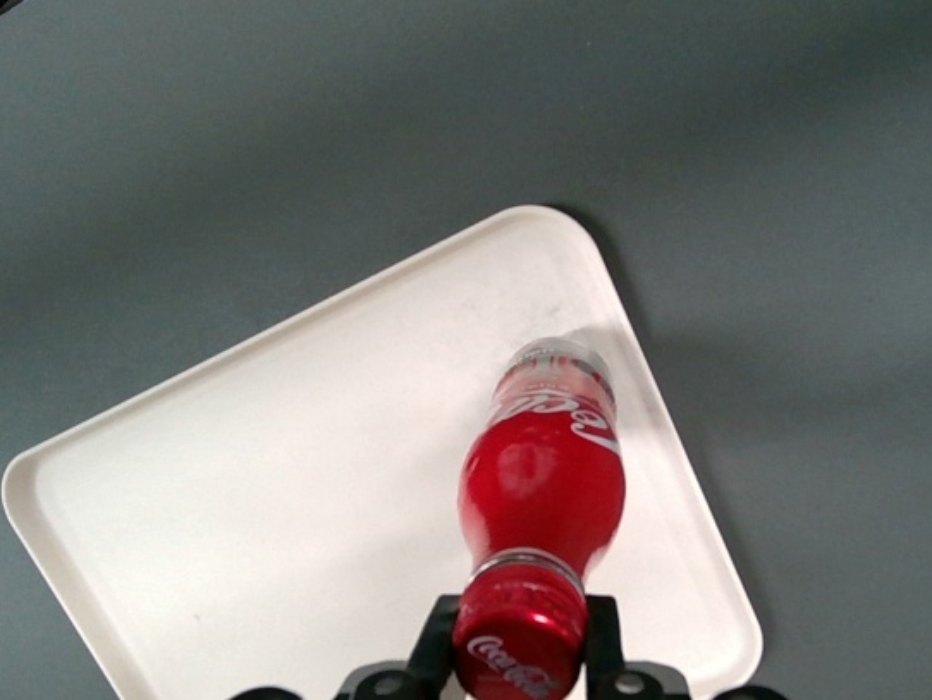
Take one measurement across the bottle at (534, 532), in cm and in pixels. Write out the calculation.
Actual span ≈ 4.2 cm
Edge pixels: (462, 526), (613, 539)
Span in pixels = √((613 - 462)² + (539 - 526)²) = 152 px
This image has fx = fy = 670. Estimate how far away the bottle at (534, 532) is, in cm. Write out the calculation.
Distance = focal length × actual span / span in pixels = 670 × 4.2 / 152 = 18.5 cm
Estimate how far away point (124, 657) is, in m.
0.396
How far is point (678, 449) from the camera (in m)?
0.319
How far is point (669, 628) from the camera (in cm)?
34.5
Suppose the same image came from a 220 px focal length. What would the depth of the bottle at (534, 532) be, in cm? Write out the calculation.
Distance = focal length × actual span / span in pixels = 220 × 4.2 / 152 = 6.1 cm
